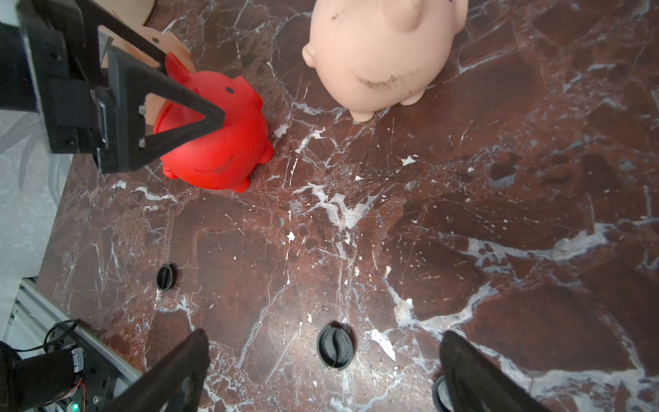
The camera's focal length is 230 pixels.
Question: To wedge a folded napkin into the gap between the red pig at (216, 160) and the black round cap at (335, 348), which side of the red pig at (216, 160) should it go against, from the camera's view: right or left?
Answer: Right

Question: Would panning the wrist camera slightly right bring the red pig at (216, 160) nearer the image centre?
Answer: No

